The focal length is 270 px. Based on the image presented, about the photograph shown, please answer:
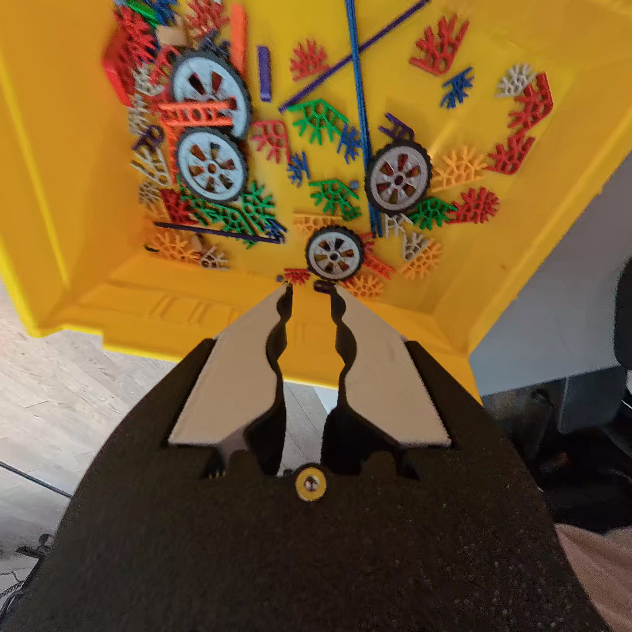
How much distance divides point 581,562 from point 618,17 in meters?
0.427

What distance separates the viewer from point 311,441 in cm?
160.9

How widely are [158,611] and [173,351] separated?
0.127 m

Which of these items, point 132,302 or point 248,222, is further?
point 248,222

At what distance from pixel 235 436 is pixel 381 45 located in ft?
0.690

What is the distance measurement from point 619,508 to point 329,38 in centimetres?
160.5

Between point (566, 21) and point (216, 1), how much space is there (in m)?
0.180

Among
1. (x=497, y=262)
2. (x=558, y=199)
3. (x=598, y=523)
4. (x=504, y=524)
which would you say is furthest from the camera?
(x=598, y=523)

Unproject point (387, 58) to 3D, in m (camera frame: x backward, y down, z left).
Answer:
(-0.154, -0.150, -0.041)

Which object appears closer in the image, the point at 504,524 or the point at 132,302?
the point at 504,524

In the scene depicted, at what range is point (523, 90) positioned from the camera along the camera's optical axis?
165mm

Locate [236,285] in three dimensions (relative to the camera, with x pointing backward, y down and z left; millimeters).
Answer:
(-211, -24, 63)

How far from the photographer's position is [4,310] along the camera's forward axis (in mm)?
1052

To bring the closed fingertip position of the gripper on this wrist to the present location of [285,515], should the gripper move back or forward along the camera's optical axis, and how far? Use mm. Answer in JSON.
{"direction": "back", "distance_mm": 105}

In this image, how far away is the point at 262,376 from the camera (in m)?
0.081

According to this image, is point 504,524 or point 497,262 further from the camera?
point 497,262

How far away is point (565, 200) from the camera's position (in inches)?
6.39

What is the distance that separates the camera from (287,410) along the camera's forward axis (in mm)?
1421

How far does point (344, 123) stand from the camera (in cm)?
16.8

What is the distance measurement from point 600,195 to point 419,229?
0.453ft

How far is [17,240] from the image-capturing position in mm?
118

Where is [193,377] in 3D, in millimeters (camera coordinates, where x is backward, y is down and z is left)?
(-80, 19, 37)

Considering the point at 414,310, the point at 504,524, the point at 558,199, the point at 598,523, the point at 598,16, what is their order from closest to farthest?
the point at 504,524
the point at 598,16
the point at 558,199
the point at 414,310
the point at 598,523

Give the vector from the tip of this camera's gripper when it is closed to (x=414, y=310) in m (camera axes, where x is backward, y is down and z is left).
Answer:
(-0.095, 0.009, -0.092)

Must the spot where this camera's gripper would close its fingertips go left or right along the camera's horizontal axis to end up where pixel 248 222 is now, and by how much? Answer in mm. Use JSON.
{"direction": "left", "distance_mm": 52}

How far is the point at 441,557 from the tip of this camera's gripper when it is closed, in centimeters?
12.4

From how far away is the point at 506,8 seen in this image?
0.448 ft
